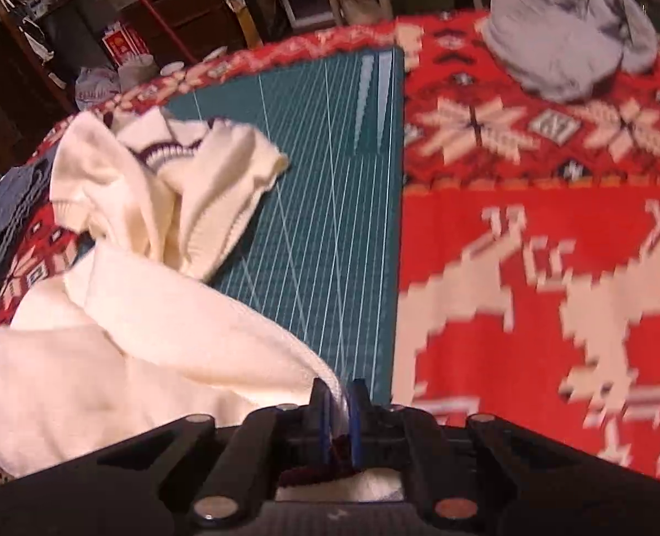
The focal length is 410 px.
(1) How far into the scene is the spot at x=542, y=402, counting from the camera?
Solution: 16.8 cm
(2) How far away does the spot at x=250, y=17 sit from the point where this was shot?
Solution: 154.2 cm
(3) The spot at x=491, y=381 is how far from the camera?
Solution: 18.2 cm
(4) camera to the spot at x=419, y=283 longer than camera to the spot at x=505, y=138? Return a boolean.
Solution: false
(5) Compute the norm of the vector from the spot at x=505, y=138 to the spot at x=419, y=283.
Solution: 14.0 cm
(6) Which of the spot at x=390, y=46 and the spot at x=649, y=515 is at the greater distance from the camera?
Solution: the spot at x=390, y=46
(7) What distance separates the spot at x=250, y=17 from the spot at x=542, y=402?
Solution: 186.4 cm
